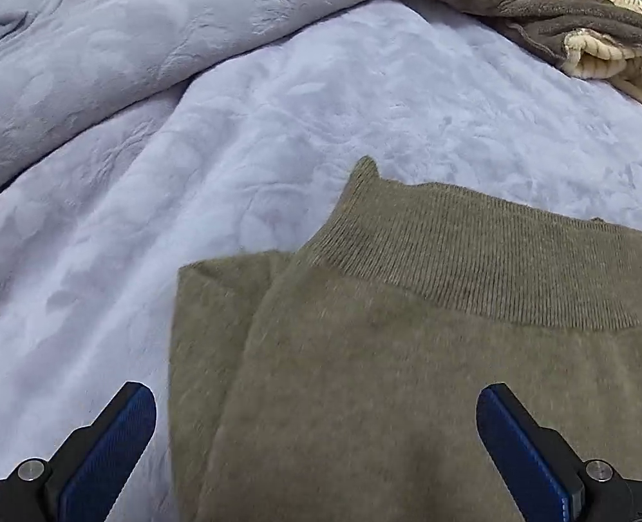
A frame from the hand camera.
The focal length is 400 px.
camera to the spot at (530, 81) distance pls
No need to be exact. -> I'd say 13in.
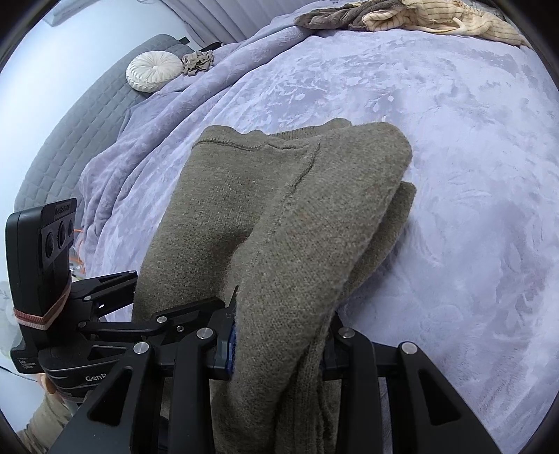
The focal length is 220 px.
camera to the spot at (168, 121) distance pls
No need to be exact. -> I'd say 19in.
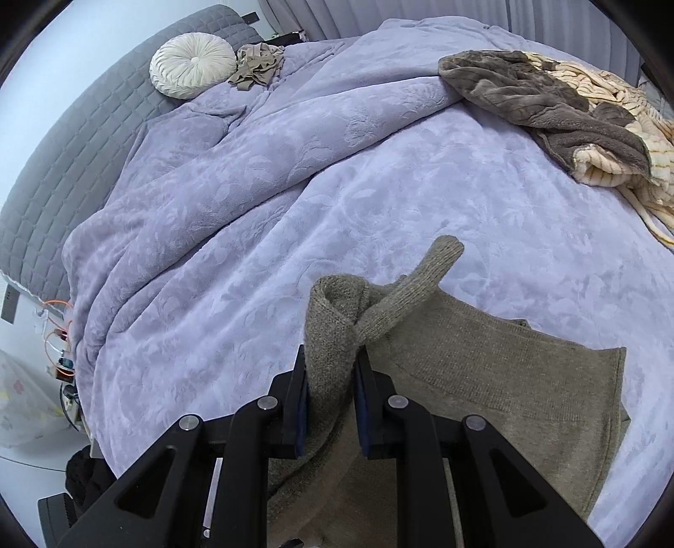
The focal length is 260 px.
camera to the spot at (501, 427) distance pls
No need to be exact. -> I'd say 7in.
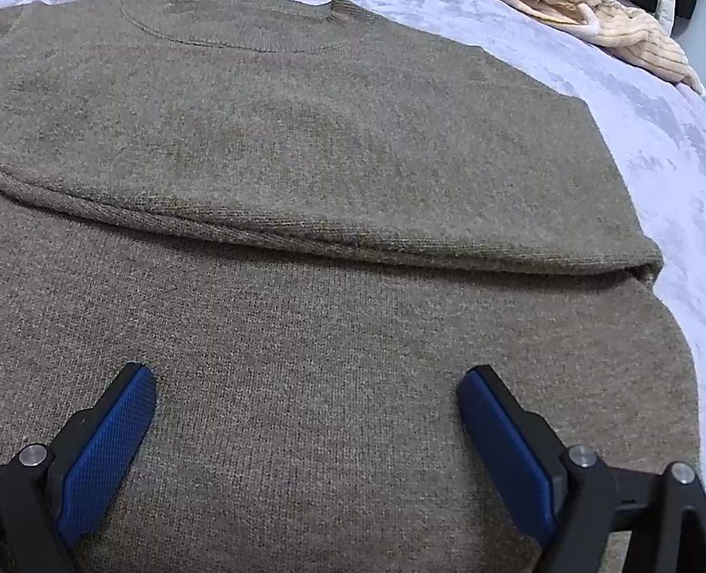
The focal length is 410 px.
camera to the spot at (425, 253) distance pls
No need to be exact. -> I'd say 5in.
